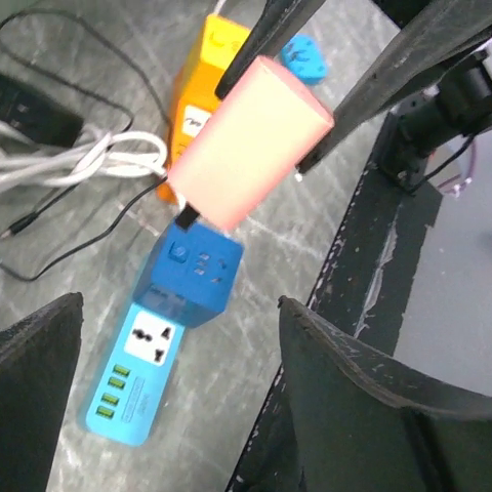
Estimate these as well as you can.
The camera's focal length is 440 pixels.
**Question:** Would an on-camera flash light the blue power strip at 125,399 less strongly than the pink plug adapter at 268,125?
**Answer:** Yes

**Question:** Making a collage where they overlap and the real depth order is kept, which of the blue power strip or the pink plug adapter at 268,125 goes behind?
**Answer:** The blue power strip

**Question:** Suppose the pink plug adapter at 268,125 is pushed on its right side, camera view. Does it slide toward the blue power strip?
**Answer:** Yes

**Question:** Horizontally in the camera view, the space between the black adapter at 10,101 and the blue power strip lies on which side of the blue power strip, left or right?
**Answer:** Left

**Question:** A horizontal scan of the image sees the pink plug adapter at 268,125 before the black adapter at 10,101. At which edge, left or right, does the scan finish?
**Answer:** Left

